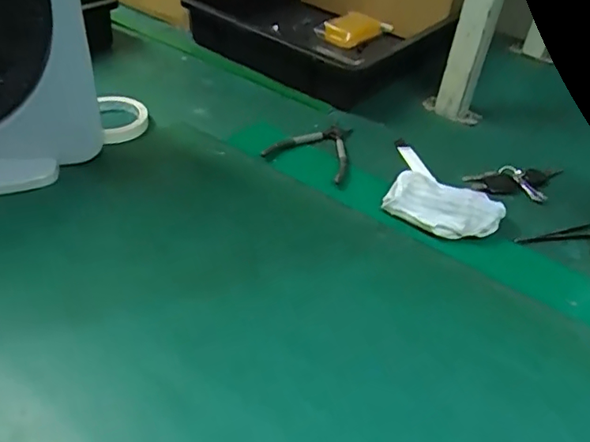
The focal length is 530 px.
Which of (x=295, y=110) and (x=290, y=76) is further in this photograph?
(x=290, y=76)

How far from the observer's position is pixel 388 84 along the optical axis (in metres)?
0.837

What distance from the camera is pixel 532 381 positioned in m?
0.444

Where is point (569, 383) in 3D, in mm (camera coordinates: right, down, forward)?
(230, 136, 444)

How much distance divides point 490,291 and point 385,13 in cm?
72.0

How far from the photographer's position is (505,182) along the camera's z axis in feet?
2.231

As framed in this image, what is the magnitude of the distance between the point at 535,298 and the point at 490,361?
11.4cm

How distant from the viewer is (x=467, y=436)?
1.340 feet

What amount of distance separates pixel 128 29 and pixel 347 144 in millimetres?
459

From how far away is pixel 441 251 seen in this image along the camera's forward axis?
0.580m

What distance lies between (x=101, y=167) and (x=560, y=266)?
535 mm

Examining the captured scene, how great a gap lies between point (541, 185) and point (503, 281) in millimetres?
206

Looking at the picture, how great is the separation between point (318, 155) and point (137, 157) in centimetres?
22.8

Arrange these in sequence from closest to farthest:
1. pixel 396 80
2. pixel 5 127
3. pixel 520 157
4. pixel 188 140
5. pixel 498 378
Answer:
pixel 498 378
pixel 5 127
pixel 188 140
pixel 520 157
pixel 396 80

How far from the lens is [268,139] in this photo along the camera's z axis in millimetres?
693

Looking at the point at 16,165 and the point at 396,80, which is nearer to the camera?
the point at 16,165

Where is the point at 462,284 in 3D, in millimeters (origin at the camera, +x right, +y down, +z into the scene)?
(169, 64, 536)

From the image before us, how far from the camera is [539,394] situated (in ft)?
1.428

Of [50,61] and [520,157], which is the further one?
[520,157]

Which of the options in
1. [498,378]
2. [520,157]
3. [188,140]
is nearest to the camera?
[498,378]

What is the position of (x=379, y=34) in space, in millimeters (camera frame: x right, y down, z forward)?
(160, -354, 1006)

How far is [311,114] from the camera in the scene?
0.765m

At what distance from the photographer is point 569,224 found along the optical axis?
0.638 meters
